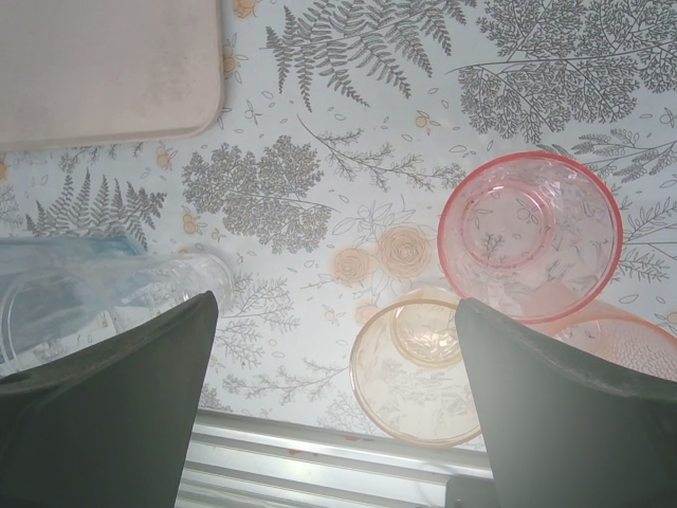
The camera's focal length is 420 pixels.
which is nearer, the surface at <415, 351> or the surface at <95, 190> The surface at <415, 351>
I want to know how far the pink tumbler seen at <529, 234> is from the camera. 282 mm
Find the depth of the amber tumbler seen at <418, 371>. 314 mm
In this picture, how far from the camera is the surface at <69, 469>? 70 mm
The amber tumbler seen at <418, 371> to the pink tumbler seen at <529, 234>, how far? 127 mm
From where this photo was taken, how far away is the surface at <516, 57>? 270 mm
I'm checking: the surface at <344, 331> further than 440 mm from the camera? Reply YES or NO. NO
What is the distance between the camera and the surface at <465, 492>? 313 mm
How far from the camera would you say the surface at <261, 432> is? 360 mm
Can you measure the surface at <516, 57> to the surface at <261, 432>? 349 mm
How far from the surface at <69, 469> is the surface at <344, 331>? 261 mm
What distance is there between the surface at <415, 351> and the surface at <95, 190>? 307 mm
